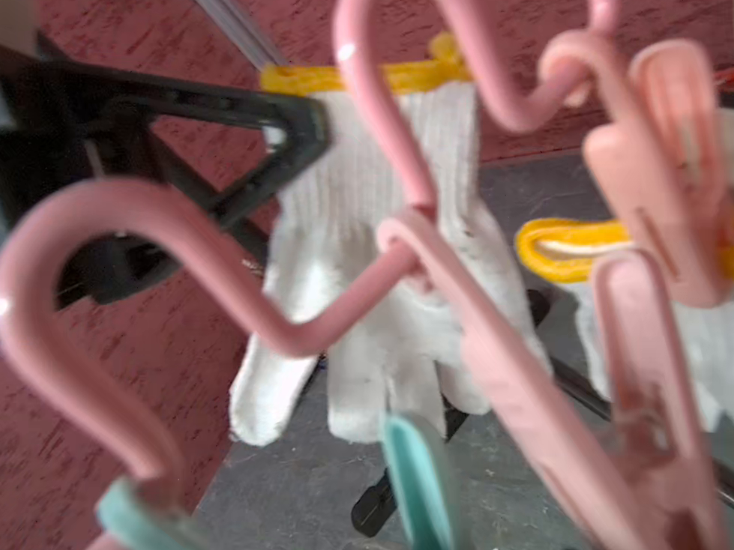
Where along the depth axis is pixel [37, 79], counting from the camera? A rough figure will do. 6 inches
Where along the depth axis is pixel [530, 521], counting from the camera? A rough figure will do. 17 inches
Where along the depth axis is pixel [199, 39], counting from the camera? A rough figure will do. 33 inches
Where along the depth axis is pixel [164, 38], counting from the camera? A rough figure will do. 32 inches
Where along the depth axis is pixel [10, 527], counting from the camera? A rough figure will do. 28 inches
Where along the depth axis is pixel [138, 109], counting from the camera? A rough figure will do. 6 inches
